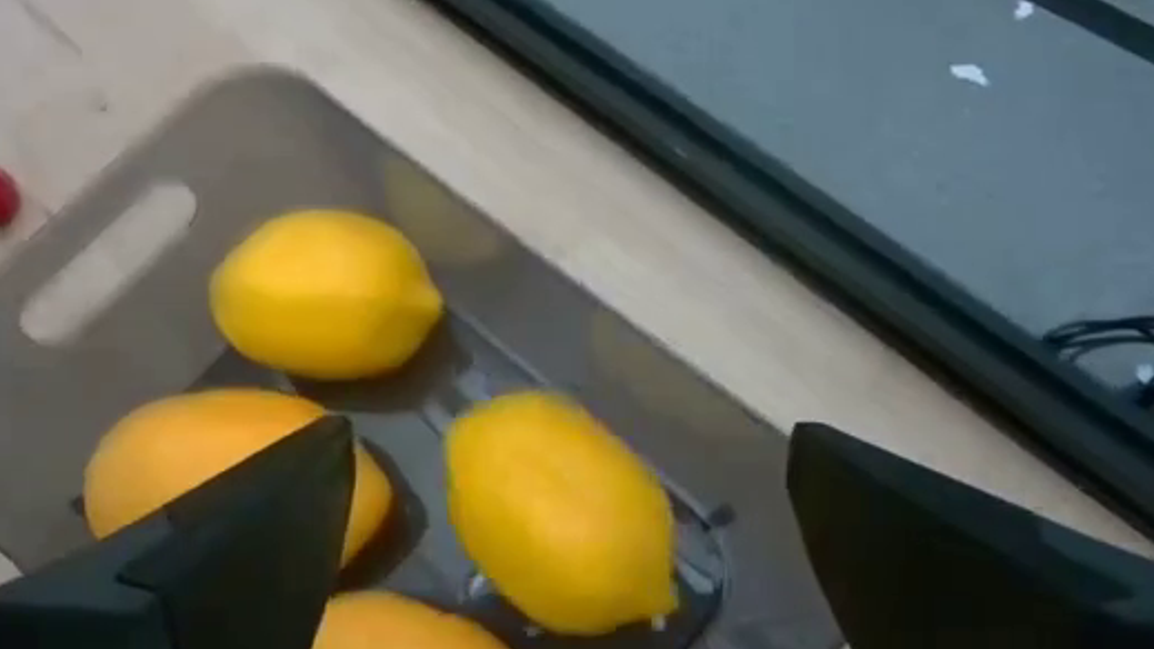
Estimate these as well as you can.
1. Tell me how wide the yellow fruit @ <561, 510> is. Report lengths in centimeters. Round it. Leave out the unit.
6
